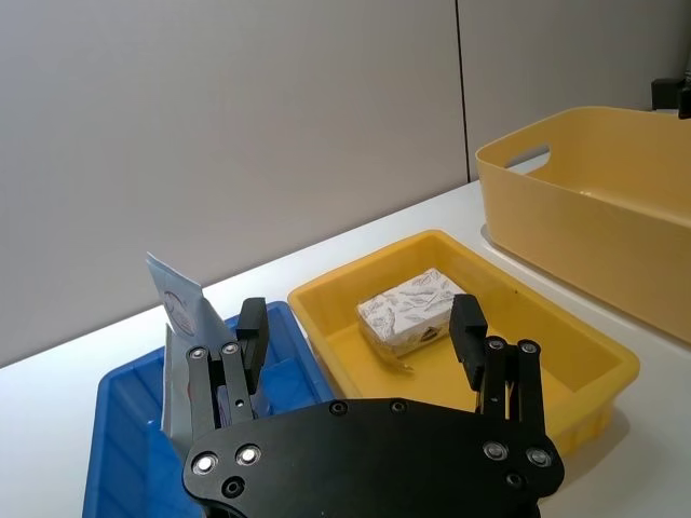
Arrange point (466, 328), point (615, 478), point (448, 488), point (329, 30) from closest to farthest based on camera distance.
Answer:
1. point (448, 488)
2. point (466, 328)
3. point (615, 478)
4. point (329, 30)

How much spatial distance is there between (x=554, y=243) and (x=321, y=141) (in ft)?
0.966

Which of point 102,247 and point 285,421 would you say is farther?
point 102,247

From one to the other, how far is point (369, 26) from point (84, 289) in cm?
44.8

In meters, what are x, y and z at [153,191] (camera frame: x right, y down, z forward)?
(-0.211, -0.076, 0.469)

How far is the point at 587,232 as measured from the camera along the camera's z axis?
356 millimetres

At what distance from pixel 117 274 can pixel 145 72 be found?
231 mm

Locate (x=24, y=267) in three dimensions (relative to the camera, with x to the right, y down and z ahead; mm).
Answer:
(-340, 8, 446)

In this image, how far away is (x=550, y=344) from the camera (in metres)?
0.324

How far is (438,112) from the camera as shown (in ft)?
1.922

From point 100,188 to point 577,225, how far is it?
464mm

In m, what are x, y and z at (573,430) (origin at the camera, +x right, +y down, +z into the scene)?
(0.138, 0.102, 0.252)

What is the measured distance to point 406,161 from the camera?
60.6 cm

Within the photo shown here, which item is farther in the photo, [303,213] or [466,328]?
[303,213]

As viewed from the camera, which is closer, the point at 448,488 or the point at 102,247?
the point at 448,488

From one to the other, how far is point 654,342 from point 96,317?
0.583 metres

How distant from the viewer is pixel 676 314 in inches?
12.85

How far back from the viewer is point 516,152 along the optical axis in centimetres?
49.4

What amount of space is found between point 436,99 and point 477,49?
0.082 metres

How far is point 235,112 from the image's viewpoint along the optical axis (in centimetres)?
46.6

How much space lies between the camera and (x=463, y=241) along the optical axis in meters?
0.540

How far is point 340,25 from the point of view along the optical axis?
468 millimetres

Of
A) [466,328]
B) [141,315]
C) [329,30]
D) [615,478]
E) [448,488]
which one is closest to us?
[448,488]
